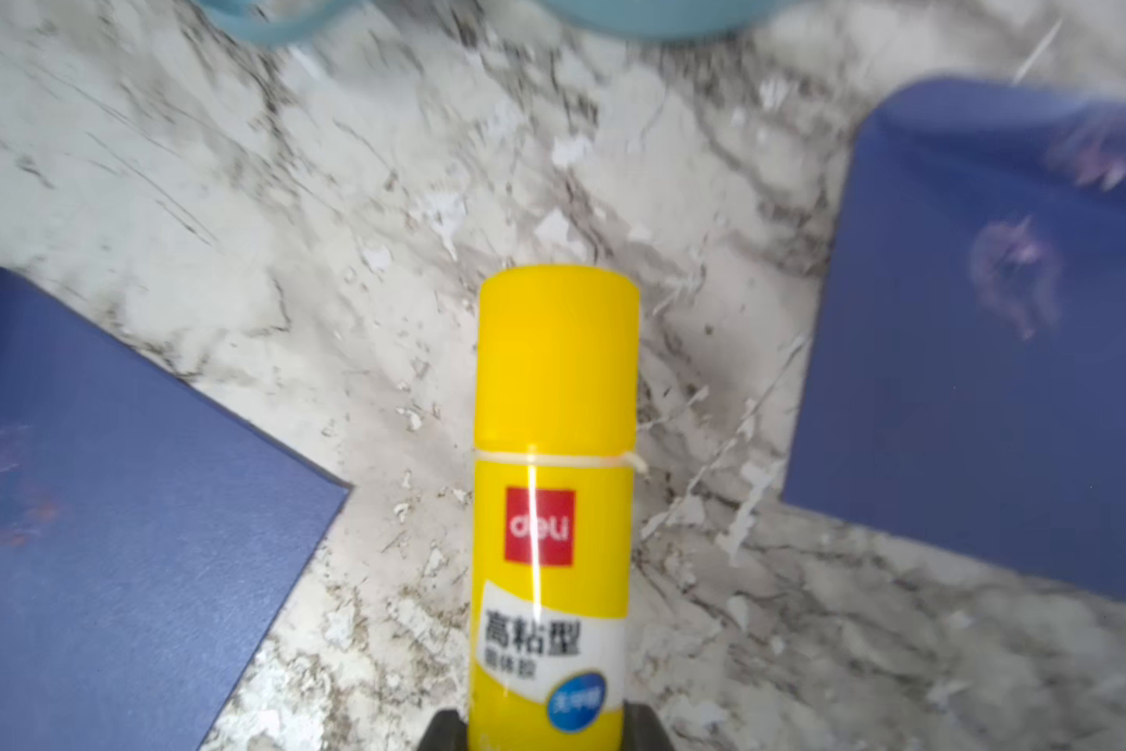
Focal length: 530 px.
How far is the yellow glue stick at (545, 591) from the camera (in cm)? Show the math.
True span: about 2.1 cm
Edge pixels: (472, 589), (627, 594)
Span in pixels = sqrt((627 - 472)^2 + (594 - 589)^2) = 155 px
Distance from the camera = focal length * true span / span in pixels = 530 * 2.1 / 155 = 7.2 cm
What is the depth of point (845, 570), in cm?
15.1
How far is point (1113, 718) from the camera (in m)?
0.152
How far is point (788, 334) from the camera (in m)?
0.156
